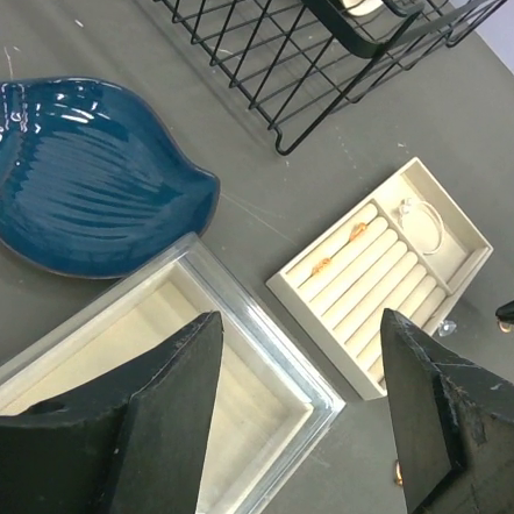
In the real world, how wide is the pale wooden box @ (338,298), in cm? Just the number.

13.3

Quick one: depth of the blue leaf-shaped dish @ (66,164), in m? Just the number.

0.335

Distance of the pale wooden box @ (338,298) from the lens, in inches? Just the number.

15.7

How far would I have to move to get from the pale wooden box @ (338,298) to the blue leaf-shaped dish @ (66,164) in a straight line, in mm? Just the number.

240

